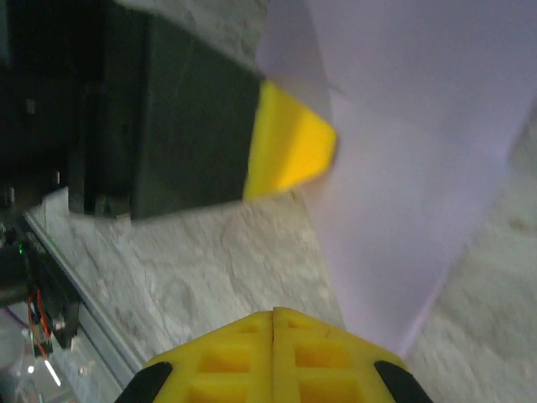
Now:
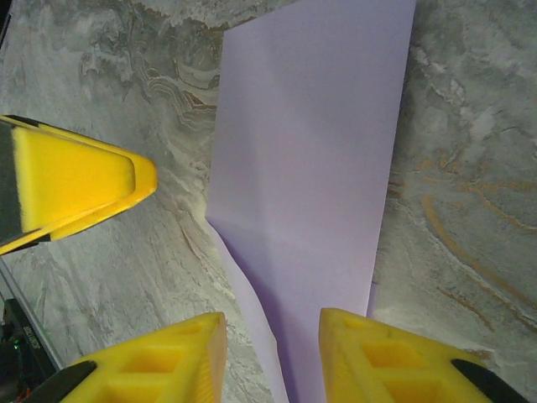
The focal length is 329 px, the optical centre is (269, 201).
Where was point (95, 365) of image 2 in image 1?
on the gripper
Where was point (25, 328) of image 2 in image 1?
[28, 233]
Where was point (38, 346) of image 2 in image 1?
[43, 250]
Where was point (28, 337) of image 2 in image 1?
[32, 241]
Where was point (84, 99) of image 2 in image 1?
out of view
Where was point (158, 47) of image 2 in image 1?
out of view
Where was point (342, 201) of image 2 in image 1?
[434, 48]
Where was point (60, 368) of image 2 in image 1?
[69, 271]
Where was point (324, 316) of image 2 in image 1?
on the gripper
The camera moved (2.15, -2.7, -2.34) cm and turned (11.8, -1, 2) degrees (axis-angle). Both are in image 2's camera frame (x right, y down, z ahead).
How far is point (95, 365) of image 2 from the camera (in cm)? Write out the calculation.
In image 1: it moves with the camera, so can't triangulate
Depth by eye ≈ 6.3 cm
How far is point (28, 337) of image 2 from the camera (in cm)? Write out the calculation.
In image 1: (32, 241)
Lens distortion: small
Without the rotation = (32, 241) rotated by (-11.8, 1, -2) degrees = (32, 320)
Shift in y = 320 - 337 = -17 px
Pixels from centre = 320 - 201 = 119 px
Depth = (focal length × move down - pixels from centre × move ahead) / shift = (329 × (-2.7) - 119 × (-2.34)) / (-17) = (-888.3 - (-278.46)) / (-17) = -609.84 / (-17) = 35.9 cm
